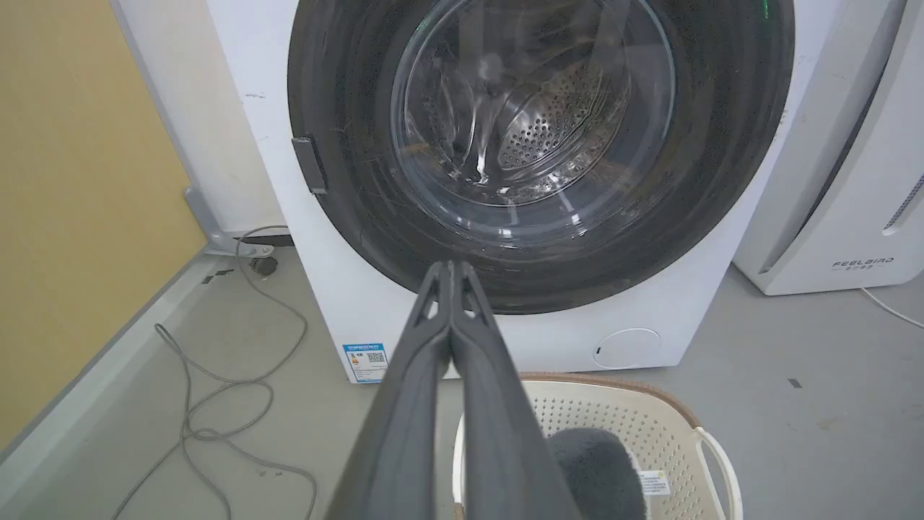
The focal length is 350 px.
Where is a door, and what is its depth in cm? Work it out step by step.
Position in the image: (346, 131)
Edges: (297, 157), (762, 157)
Span in the image = 762 - 297 = 465 px
Physical span: about 48.2 cm
Distance from the camera = focal length * physical span / span in the image = 350 * 48.2 / 465 = 36.3 cm
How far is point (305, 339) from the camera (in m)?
0.800
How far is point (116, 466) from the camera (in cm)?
59.0
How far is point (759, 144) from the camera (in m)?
0.346
